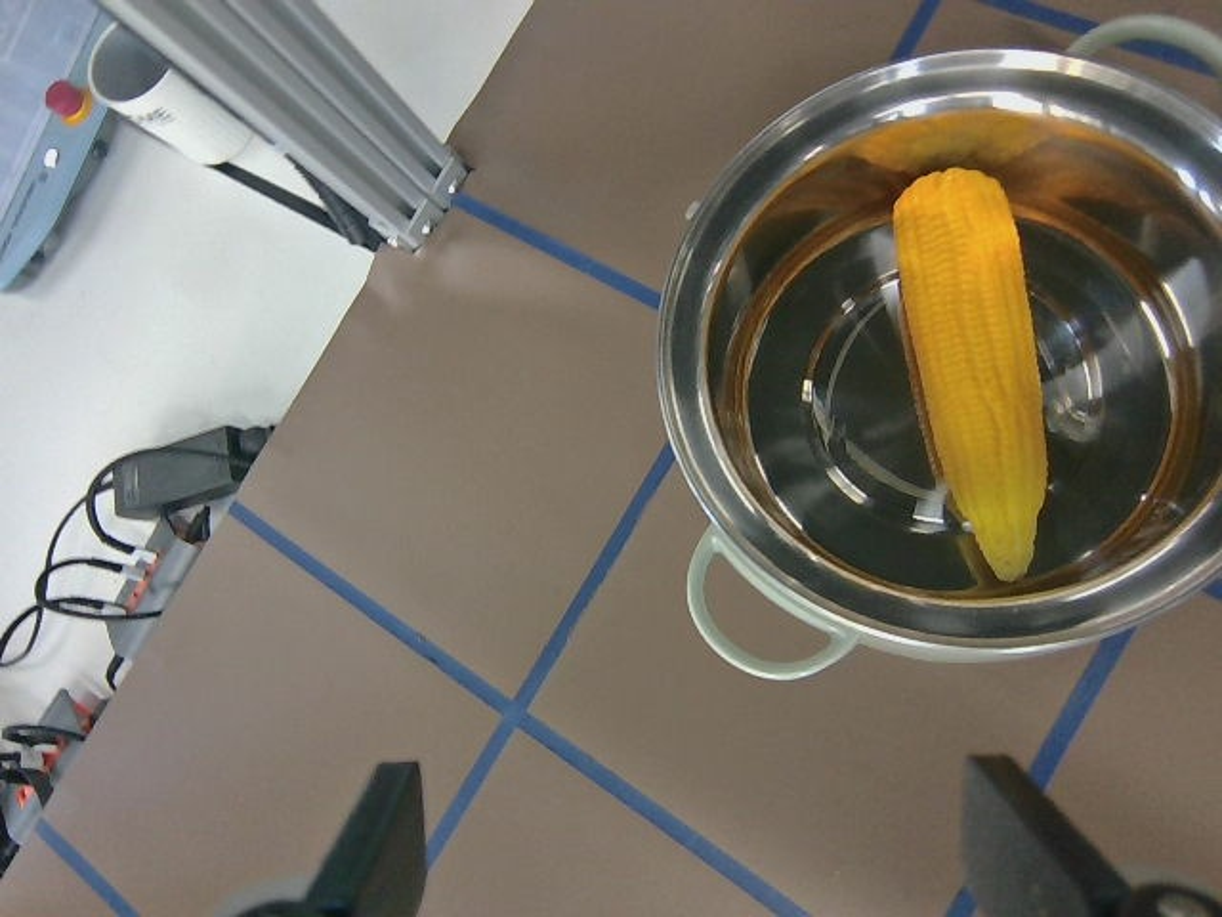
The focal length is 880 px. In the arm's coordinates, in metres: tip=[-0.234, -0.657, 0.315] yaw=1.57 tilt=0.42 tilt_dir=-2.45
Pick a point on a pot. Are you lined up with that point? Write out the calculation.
Pot: pixel (783, 373)
Going straight down, the gripper lands at: (808, 695)
Gap right in the image ≈ 0.001 m
Gap up in the image ≈ 0.155 m
Image right, in the arm's axes = (cos(yaw), sin(yaw)) = (cos(1.57), sin(1.57)) = (0.001, 1.000)
Image up, in the arm's axes = (-sin(yaw), cos(yaw)) = (-1.000, 0.001)
Move = gap right · image right + gap up · image up = 0.001 · (0.001, 1.000) + 0.155 · (-1.000, 0.001) = (-0.155, 0.001) m
Target = tip + move = (-0.234, -0.657) + (-0.155, 0.001) = (-0.389, -0.656) m
Length of the move = √((-0.155)² + 0.001²) = 0.155 m
Lined up (within 0.02 m)? 0.155 ≥ 0.02, so no
